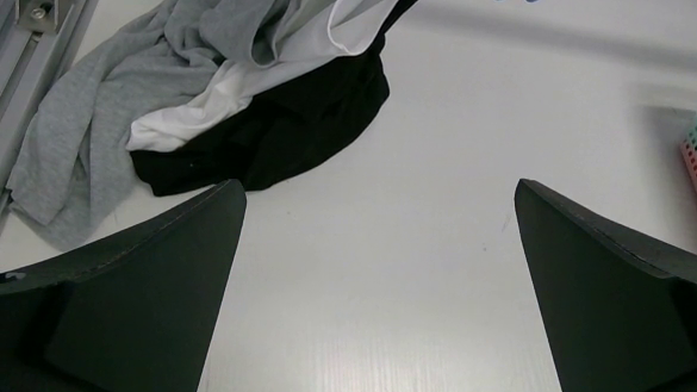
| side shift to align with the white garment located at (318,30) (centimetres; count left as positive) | 4.7 |
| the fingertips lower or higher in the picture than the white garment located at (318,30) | lower |
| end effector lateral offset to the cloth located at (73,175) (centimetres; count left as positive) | 26.0 |
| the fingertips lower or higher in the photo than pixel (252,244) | higher |
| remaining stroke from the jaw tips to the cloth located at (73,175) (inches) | 5.5 |
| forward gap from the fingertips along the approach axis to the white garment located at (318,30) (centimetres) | 19.8 |
